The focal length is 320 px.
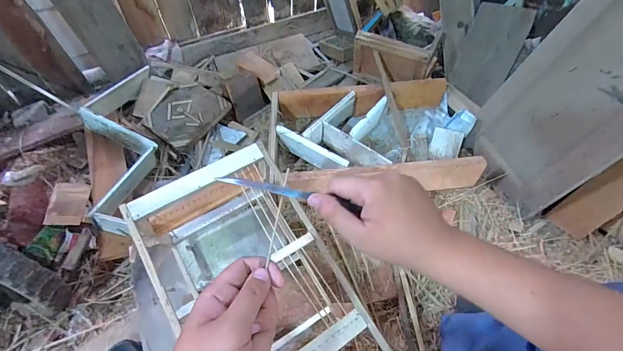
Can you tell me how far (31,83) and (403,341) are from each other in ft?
4.689

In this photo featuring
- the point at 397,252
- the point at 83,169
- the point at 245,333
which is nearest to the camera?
the point at 245,333

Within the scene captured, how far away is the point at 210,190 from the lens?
0.561 m

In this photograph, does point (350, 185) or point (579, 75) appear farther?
point (579, 75)

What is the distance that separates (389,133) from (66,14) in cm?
113.9

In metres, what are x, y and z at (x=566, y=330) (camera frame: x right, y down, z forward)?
(0.194, 0.118, 0.242)

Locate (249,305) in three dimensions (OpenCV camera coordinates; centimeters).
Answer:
(-4.9, 10.4, 25.3)

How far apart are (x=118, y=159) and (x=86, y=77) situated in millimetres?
411

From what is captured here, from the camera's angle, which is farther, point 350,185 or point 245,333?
point 350,185

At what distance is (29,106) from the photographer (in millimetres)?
1157

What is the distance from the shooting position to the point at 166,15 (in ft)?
4.073

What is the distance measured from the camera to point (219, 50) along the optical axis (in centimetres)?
131.0

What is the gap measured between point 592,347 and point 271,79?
1145 mm

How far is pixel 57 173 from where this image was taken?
101.1 cm

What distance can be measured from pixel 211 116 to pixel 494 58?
970mm

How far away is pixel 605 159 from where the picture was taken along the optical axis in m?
0.709

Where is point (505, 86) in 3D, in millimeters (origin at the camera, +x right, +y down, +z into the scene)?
(555, -255, 907)

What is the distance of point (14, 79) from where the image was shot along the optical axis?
1089 millimetres

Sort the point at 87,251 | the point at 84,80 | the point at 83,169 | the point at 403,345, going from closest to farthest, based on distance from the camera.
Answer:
the point at 403,345
the point at 87,251
the point at 83,169
the point at 84,80

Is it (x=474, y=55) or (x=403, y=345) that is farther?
(x=474, y=55)

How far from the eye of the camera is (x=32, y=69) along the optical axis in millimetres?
1096

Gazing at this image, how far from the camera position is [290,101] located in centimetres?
109.5

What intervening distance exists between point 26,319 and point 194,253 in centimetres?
57.4
